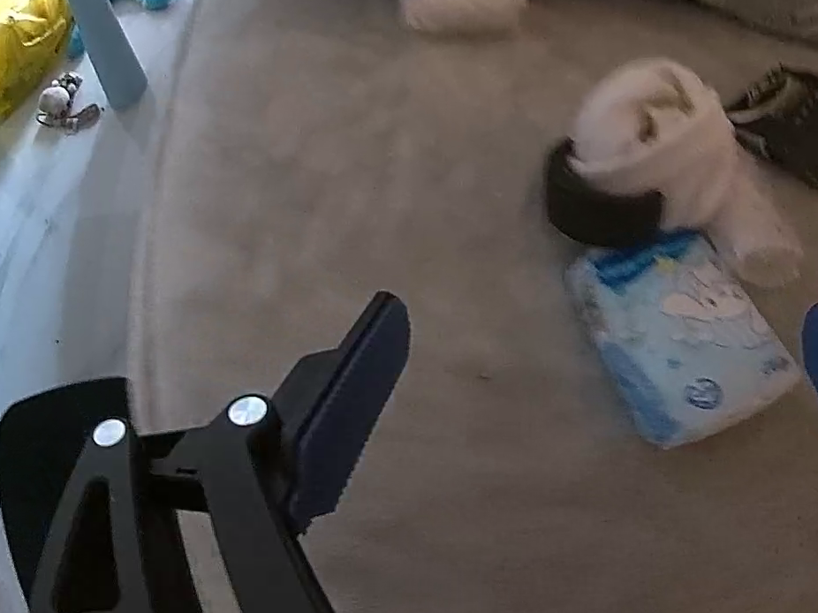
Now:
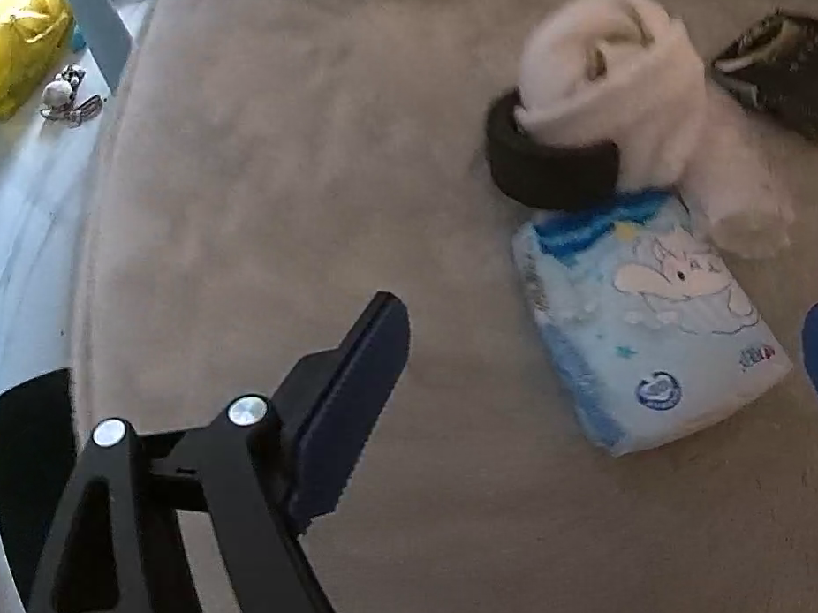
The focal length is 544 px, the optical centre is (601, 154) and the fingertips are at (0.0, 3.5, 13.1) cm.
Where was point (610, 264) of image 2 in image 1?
[656, 293]
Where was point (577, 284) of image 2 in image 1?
[628, 309]
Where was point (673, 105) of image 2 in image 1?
[708, 161]
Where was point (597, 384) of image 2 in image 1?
[654, 390]
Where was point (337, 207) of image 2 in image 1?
[408, 240]
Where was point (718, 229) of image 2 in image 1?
[743, 263]
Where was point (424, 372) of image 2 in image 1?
[493, 384]
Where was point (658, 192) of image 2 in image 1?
[689, 231]
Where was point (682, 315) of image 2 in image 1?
[715, 334]
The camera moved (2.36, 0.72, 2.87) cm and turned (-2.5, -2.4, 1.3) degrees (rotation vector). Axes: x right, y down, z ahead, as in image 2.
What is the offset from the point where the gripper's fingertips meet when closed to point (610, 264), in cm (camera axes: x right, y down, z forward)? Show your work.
Same point in image 1: (656, 293)
Lens distortion: small
With the camera's turn undone = (656, 293) rotated by (2.5, 2.4, -1.3) degrees = (681, 267)
Shift in x = 681 - 610 = 71 px
Pixels from centre = 681 - 601 = 80 px
Depth = (focal length * move right - pixels from centre * move ahead) / shift = (544 * 2.36 - 80 * 2.87) / 71 = (1283.84 - 229.6) / 71 = 1054.24 / 71 = 14.8 cm
Right of the camera = (x - centre x) * depth / focal length = (610 - 601) * 14.8 / 544 = 0.2 cm
Down from the camera = (y - centre y) * depth / focal length = (264 - 154) * 14.8 / 544 = 3.0 cm
Offset = (right, down, depth) - fingertips = (0.2, 3.0, 14.8) - (0.0, 3.5, 13.1) = (0.2, -0.5, 1.7) cm
Between the fingers? no
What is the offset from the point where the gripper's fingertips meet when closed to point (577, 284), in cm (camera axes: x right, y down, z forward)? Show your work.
Same point in image 1: (628, 309)
Lens distortion: small
With the camera's turn undone = (628, 309) rotated by (2.5, 2.4, -1.3) degrees = (654, 283)
Shift in x = 654 - 577 = 77 px
Pixels from centre = 654 - 601 = 53 px
Depth = (focal length * move right - pixels from centre * move ahead) / shift = (544 * 2.36 - 53 * 2.87) / 77 = (1283.84 - 152.11) / 77 = 1131.73 / 77 = 14.7 cm
Right of the camera = (x - centre x) * depth / focal length = (577 - 601) * 14.7 / 544 = -0.6 cm
Down from the camera = (y - centre y) * depth / focal length = (284 - 154) * 14.7 / 544 = 3.5 cm
Offset = (right, down, depth) - fingertips = (-0.6, 3.5, 14.7) - (0.0, 3.5, 13.1) = (-0.6, 0.0, 1.6) cm
Between the fingers? no
